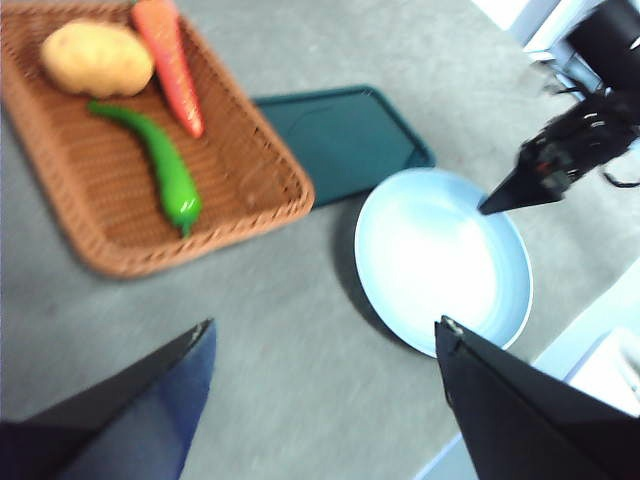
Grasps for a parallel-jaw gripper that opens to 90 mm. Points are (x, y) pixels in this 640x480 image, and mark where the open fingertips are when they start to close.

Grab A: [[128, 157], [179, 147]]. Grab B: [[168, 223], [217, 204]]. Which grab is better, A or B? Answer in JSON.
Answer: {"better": "A", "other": "off_balance"}

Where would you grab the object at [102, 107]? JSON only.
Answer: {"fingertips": [[133, 187], [199, 176]]}

